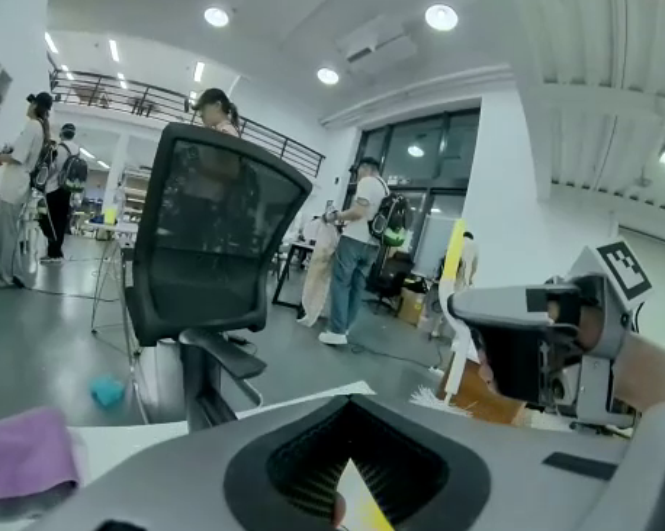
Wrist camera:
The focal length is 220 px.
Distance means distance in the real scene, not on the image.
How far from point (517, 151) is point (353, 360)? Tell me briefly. distance from point (353, 360) to point (517, 151) is roughly 3.92 m
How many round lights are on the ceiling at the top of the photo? There are three round lights on the ceiling.
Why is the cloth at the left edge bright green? It's purple, not green.
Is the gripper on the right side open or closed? I can't tell for certain from this view whether the gripper is open or closed.
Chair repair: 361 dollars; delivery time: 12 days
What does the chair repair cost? The chair repair costs 361 dollars.
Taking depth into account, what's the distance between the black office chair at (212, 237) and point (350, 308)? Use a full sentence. The segment joining the black office chair at (212, 237) and point (350, 308) has a length of 1.39 m.
